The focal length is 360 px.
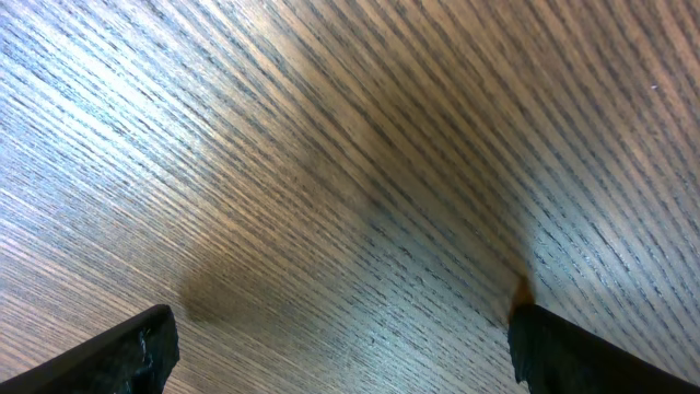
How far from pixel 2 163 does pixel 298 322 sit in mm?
84

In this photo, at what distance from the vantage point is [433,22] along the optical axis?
0.07 m

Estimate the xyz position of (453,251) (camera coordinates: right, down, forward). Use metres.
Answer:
(0.026, 0.013, 0.090)

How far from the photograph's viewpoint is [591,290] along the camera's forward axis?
94mm

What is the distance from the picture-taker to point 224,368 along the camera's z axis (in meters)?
0.12

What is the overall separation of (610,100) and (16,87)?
12.5 centimetres

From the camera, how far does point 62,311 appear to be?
10.7cm

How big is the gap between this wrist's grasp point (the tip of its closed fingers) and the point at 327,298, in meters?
0.009

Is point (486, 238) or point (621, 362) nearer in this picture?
point (621, 362)

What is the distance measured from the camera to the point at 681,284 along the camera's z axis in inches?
3.60

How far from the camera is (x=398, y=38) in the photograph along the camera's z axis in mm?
68

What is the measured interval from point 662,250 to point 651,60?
48mm

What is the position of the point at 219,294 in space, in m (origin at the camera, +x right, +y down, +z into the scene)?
(-0.037, 0.027, 0.100)

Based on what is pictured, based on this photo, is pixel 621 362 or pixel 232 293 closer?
pixel 621 362

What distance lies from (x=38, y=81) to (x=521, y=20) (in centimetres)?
9.9

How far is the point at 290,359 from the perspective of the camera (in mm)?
112

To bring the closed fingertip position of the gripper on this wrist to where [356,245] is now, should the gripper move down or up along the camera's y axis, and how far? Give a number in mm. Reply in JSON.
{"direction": "up", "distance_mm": 22}

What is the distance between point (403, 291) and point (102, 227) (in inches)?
3.19

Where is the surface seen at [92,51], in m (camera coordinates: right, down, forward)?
(-0.053, -0.030, 0.071)

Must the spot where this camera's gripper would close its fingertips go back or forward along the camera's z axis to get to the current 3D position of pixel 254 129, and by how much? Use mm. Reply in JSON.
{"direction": "back", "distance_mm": 18}

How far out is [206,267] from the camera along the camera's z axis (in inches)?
3.78

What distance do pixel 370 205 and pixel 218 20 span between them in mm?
50

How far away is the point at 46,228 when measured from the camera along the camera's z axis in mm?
92

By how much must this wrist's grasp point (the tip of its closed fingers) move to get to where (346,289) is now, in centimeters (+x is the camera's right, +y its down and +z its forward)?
(0.0, -0.9, 0.2)
